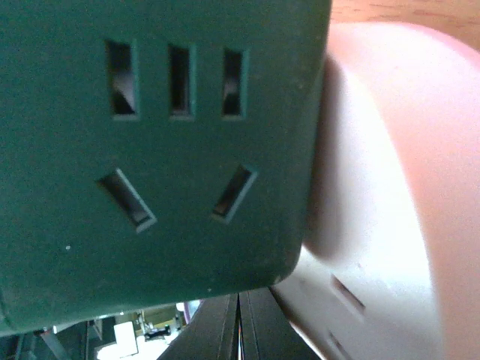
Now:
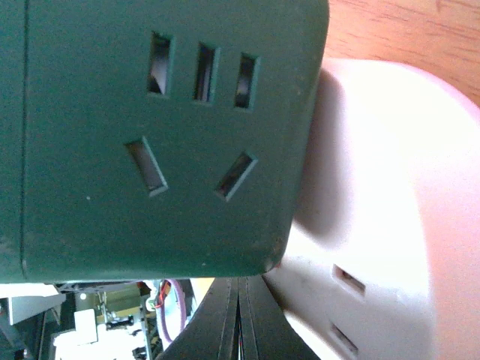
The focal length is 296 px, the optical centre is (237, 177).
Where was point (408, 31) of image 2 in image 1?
out of view
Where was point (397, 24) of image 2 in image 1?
out of view
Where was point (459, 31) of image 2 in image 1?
out of view
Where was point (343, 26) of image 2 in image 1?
out of view
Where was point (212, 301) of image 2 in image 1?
on the gripper
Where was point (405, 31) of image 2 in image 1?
out of view
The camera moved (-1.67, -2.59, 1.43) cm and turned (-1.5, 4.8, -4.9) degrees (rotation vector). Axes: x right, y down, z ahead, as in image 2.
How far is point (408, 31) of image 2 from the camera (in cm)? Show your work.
Match in image 1: out of view, so can't triangulate
Estimated depth ≈ 6.8 cm
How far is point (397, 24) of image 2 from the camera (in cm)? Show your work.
Match in image 1: out of view, so can't triangulate
Estimated depth ≈ 7.1 cm
